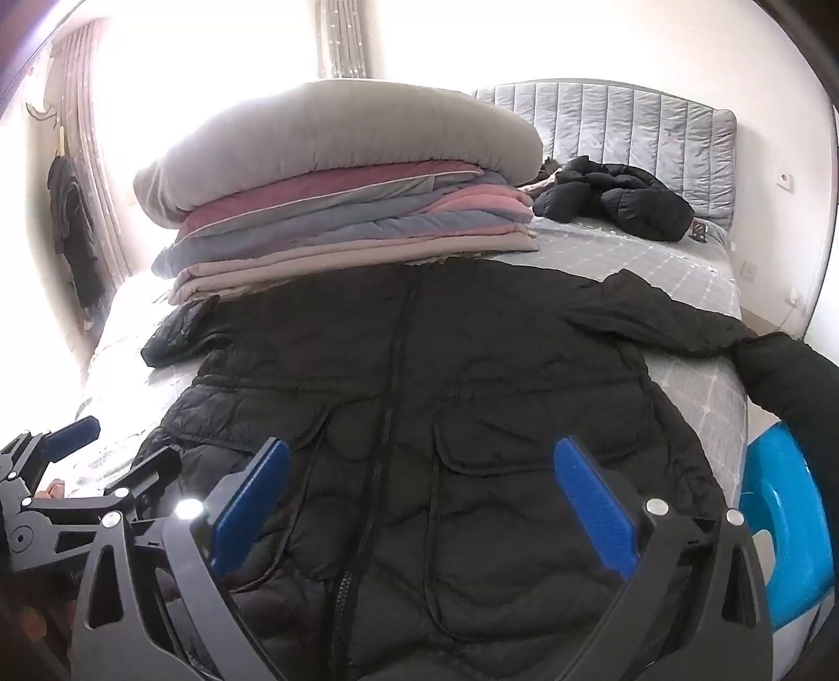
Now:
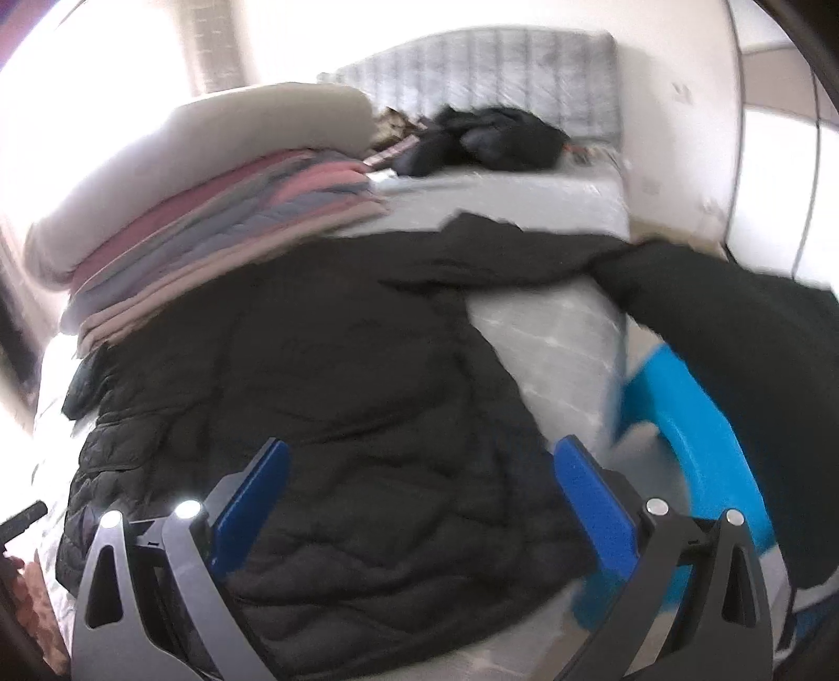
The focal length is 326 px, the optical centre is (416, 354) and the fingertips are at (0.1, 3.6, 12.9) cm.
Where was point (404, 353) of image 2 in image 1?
[613, 397]
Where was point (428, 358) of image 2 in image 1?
[635, 406]
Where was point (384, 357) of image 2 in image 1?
[595, 397]
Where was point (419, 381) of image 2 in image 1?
[632, 426]
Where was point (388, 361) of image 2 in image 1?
[600, 402]
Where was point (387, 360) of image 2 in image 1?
[599, 400]
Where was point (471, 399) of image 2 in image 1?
[669, 448]
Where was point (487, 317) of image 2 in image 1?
[658, 377]
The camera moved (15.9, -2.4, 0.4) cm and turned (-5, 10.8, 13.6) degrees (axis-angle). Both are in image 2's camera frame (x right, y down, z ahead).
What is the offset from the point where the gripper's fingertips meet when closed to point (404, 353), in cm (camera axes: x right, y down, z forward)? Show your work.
Match in image 1: (613, 397)
Lens distortion: too large to triangulate
Depth: about 31.8 cm
Right of the camera = (x - centre x) * depth / focal length = (404 - 416) * 31.8 / 326 = -1.2 cm
Down from the camera = (y - centre y) * depth / focal length = (353 - 354) * 31.8 / 326 = -0.1 cm
Offset = (right, down, depth) - fingertips = (-1.2, -0.1, 31.8) - (0.1, 3.6, 12.9) = (-1.3, -3.7, 18.9) cm
If I closed now, would that point be between the fingertips? no
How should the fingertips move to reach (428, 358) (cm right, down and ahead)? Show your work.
Match in image 1: (635, 406)
Lens distortion: too large to triangulate
Depth: about 30.3 cm
Right of the camera = (x - centre x) * depth / focal length = (428 - 416) * 30.3 / 326 = 1.1 cm
Down from the camera = (y - centre y) * depth / focal length = (358 - 354) * 30.3 / 326 = 0.4 cm
Offset = (right, down, depth) - fingertips = (1.1, 0.4, 30.3) - (0.1, 3.6, 12.9) = (1.0, -3.2, 17.4) cm
If I closed now, would that point be between the fingertips? no
